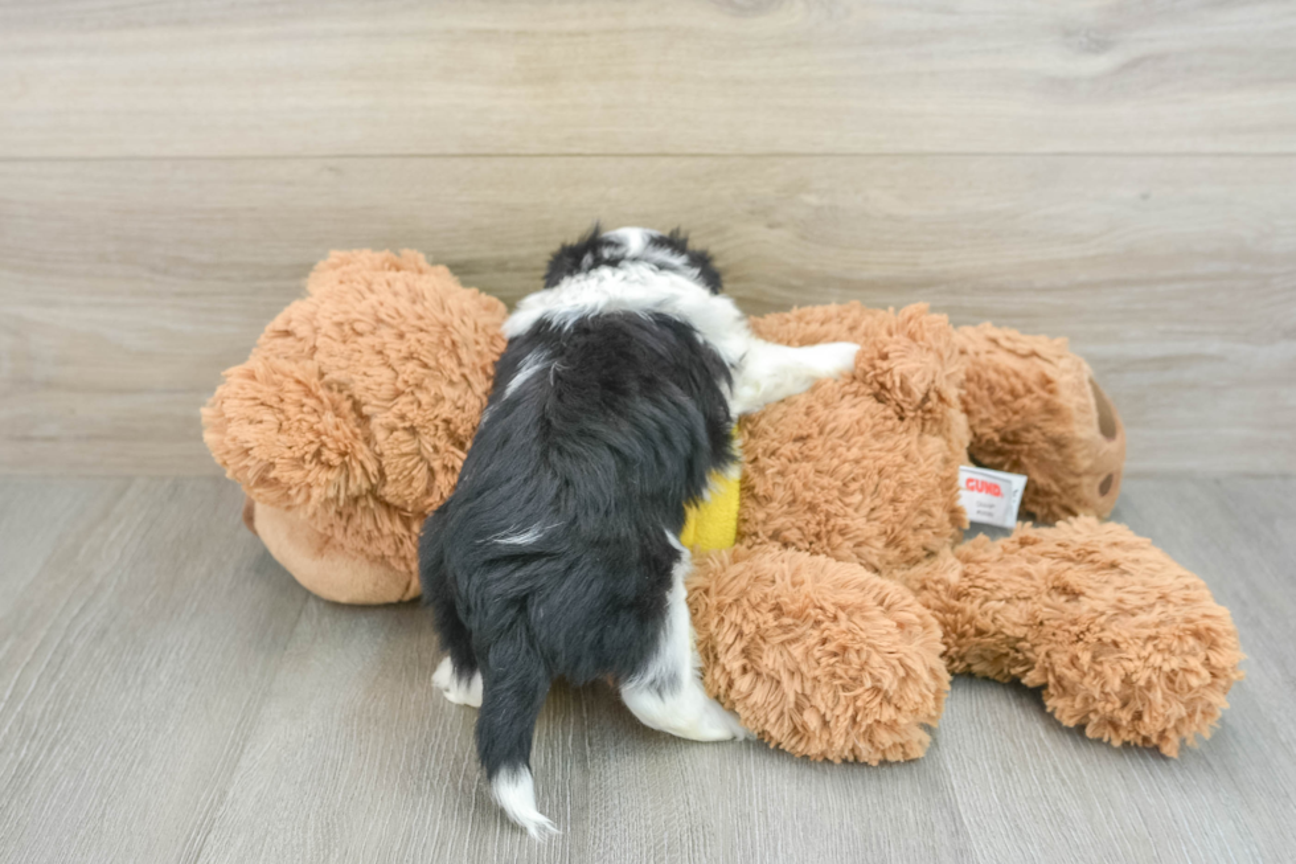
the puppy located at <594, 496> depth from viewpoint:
47.8 cm
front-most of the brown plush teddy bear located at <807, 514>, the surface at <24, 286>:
the brown plush teddy bear located at <807, 514>
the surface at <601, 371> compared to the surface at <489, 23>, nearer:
the surface at <601, 371>
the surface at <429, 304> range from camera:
55.9 cm
